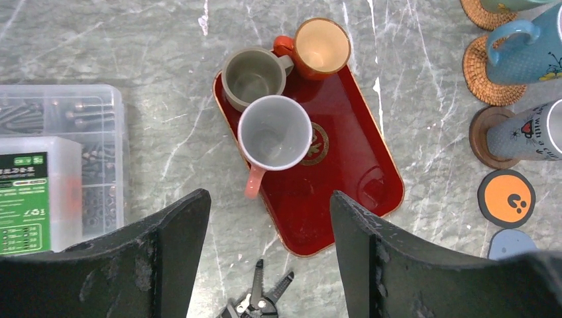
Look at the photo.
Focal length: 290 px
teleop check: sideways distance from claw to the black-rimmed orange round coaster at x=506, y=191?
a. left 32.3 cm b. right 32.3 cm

b

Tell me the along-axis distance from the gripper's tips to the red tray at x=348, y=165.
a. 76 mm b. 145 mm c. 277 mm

b

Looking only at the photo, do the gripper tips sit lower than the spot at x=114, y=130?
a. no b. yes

b

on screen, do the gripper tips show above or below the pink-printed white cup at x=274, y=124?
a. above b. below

b

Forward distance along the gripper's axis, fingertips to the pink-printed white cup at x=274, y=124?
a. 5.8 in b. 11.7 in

a

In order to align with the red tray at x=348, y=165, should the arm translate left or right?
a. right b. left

a

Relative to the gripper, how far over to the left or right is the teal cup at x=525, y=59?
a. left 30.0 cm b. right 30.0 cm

b

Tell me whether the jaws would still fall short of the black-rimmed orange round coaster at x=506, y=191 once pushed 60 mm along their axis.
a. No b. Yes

b

